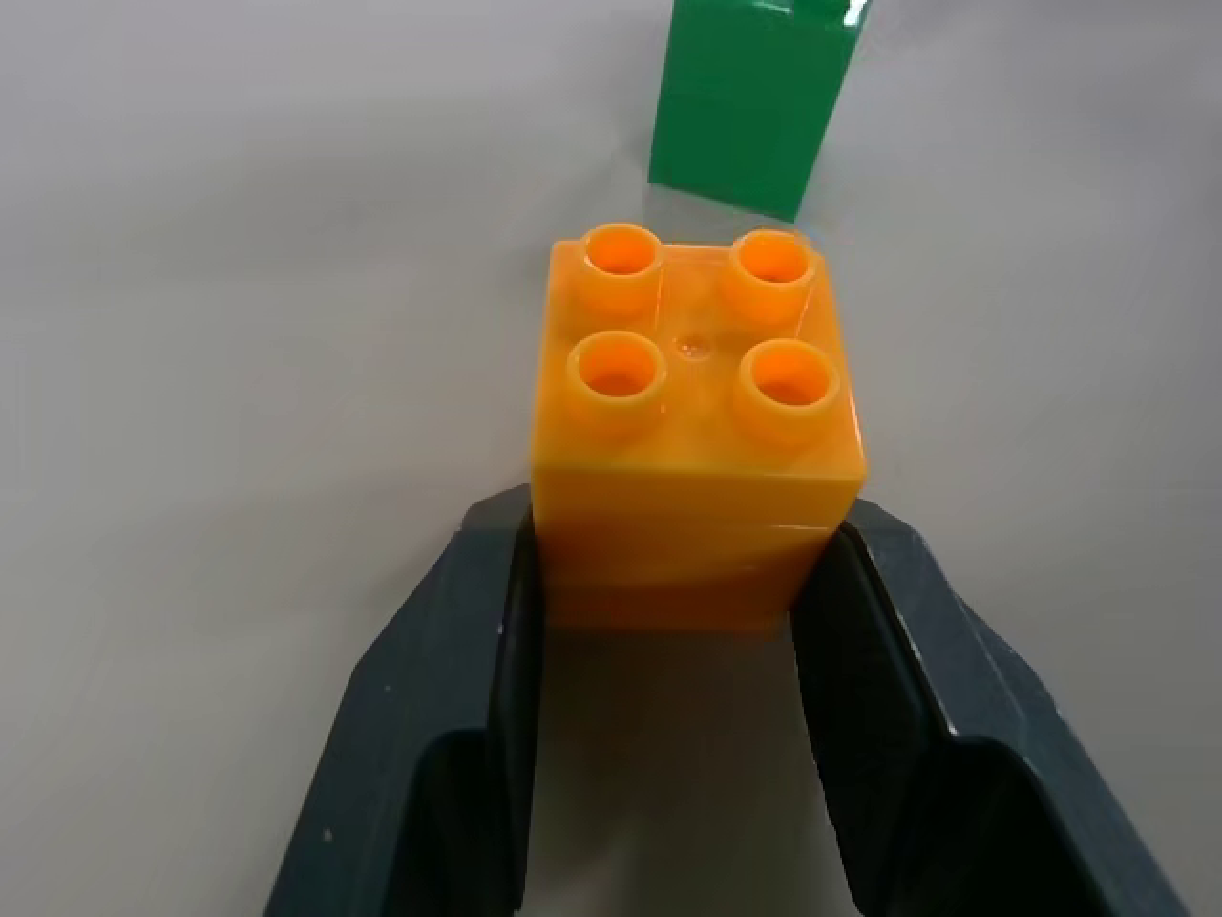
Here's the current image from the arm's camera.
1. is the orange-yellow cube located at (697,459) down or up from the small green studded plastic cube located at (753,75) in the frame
down
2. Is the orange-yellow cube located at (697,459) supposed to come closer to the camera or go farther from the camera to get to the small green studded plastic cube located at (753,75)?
farther
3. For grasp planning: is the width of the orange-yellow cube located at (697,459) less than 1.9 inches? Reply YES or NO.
YES.
